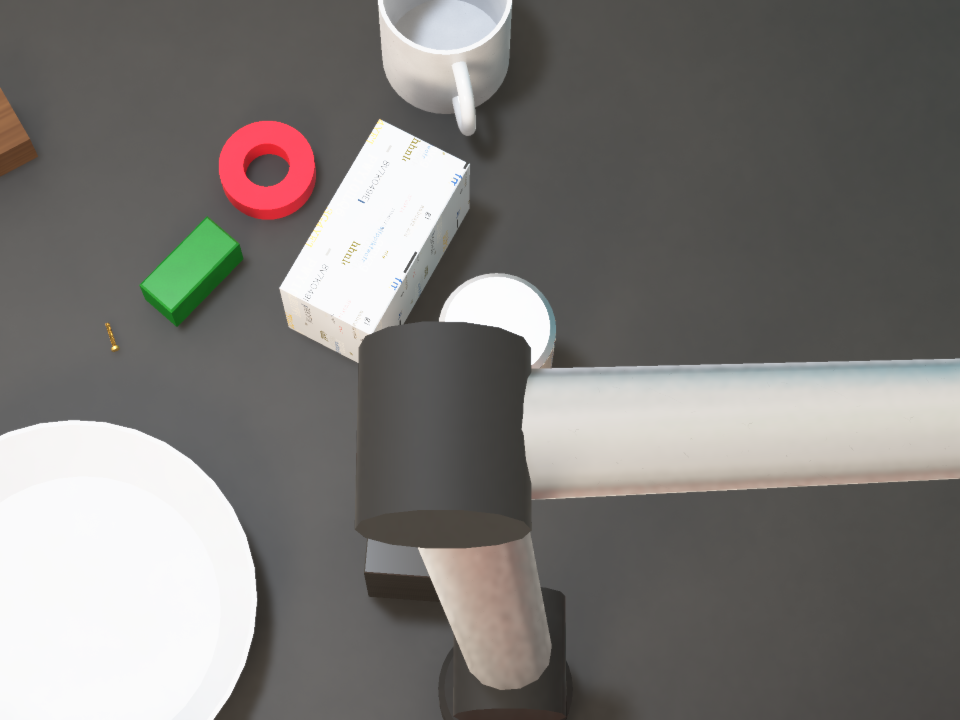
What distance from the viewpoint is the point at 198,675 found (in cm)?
142.8

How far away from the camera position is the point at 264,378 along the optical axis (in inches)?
58.73

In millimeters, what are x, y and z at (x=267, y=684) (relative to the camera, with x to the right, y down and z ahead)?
(-137, 209, 1431)

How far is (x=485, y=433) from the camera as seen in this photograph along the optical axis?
2.613 feet

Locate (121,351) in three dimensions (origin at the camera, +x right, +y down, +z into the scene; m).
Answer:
(-0.242, -0.006, 1.496)

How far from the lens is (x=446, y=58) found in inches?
57.59

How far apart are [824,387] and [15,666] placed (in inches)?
28.87

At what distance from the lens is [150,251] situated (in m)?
1.52

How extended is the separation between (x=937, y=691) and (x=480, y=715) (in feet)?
1.11

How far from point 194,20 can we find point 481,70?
0.721ft

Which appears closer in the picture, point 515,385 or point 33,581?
point 515,385

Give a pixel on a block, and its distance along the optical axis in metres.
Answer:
(191, 271), 1.479 metres

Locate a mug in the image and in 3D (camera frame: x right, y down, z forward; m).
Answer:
(446, 70), at (-0.022, -0.193, 1.481)

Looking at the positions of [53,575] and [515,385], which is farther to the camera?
[53,575]

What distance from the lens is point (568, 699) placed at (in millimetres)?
1396

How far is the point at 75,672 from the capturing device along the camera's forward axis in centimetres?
142.8

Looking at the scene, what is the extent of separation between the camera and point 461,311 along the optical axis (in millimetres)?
1391

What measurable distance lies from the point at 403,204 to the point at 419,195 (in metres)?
0.01
